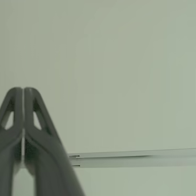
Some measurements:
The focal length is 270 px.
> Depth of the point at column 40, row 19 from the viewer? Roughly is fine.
58 centimetres
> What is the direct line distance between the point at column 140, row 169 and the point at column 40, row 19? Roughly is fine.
65 centimetres
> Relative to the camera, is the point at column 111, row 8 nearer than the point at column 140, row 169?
Yes
